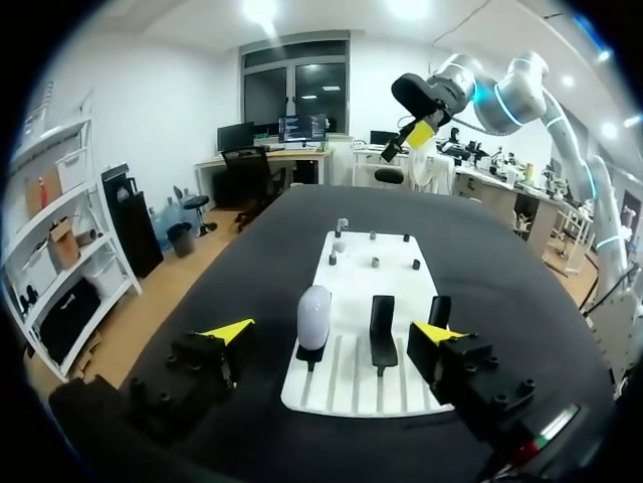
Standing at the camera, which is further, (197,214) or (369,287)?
(197,214)

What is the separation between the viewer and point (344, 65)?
210.8 cm

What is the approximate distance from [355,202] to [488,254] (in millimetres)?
348

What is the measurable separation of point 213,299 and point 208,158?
2949mm

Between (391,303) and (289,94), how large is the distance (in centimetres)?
325.1

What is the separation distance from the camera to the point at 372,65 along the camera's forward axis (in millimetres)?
1956

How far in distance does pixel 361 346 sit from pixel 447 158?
3.953 feet

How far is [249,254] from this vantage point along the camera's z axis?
0.332 meters

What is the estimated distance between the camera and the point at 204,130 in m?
2.161

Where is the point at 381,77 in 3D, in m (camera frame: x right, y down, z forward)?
(0.644, -2.157, 2.028)

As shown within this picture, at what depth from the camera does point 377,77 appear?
2.038m

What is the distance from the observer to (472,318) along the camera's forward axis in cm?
20.2

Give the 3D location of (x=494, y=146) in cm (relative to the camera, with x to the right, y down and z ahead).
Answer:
(218.9, -133.3, 195.7)

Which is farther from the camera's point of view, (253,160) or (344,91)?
(344,91)

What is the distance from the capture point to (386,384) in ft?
0.470

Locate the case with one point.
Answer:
(314,315)

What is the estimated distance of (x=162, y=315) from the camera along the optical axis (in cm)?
104.1

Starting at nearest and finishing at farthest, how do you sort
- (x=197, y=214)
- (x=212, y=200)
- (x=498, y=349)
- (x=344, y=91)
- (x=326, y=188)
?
(x=498, y=349)
(x=326, y=188)
(x=197, y=214)
(x=344, y=91)
(x=212, y=200)
